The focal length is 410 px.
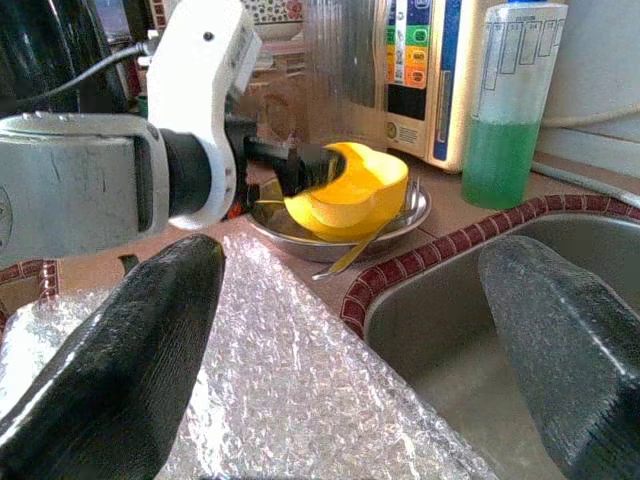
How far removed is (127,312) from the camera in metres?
0.064

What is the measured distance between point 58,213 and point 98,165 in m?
0.023

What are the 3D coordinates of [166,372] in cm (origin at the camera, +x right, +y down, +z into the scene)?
(-2.5, 2.3, 6.6)

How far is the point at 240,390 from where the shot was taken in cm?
19.2

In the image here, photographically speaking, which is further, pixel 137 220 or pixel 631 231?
pixel 631 231

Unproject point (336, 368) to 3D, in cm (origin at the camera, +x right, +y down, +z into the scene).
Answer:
(0.9, 6.7, 20.1)

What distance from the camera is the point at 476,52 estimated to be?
356 millimetres

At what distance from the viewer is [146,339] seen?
0.062 meters

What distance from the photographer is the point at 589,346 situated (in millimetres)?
63

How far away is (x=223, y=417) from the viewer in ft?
0.590

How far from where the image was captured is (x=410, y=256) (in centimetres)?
32.5

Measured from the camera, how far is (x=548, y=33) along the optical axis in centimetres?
31.2

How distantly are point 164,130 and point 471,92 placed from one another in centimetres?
29.1

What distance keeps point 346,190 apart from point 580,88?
0.328 metres

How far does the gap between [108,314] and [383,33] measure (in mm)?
443

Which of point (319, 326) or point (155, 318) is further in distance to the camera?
point (319, 326)

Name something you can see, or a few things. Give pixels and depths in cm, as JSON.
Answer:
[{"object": "spoon", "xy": [345, 260], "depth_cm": 30.2}, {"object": "shallow metal dish", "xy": [402, 223], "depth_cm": 32.3}]

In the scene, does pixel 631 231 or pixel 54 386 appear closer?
pixel 54 386
